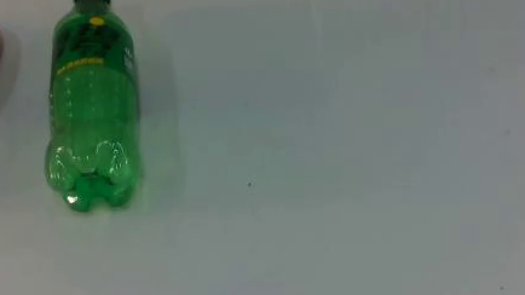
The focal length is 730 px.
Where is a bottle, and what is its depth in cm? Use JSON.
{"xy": [92, 158], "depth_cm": 48.9}
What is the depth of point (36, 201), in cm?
52.6
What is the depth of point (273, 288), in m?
0.468
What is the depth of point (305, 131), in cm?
56.3
